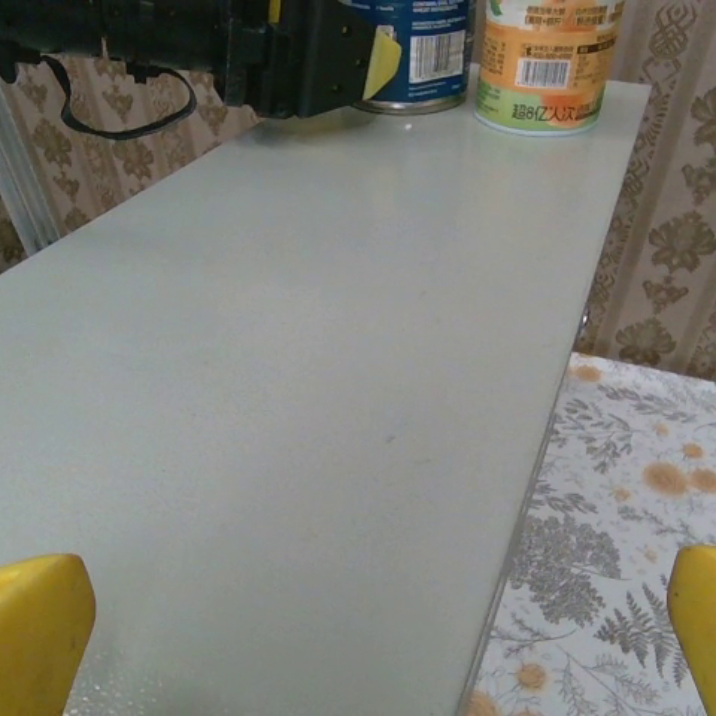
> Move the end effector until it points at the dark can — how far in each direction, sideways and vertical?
right: 34 millimeters / up: 101 millimeters
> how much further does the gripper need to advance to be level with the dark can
~304 millimeters
